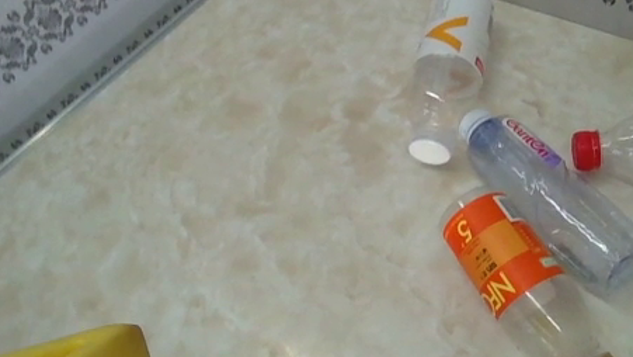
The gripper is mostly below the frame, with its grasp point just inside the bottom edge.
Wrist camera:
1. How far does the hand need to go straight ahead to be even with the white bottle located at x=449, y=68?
Approximately 16.2 in
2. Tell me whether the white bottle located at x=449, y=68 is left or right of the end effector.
Right
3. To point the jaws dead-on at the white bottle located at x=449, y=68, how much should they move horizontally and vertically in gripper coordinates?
Right 1.9 in, then down 3.3 in
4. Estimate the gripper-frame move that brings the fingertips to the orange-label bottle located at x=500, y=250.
Right 2.7 in, then down 6.2 in, then forward 9.4 in
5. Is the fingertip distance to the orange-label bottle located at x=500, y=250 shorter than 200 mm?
Nope
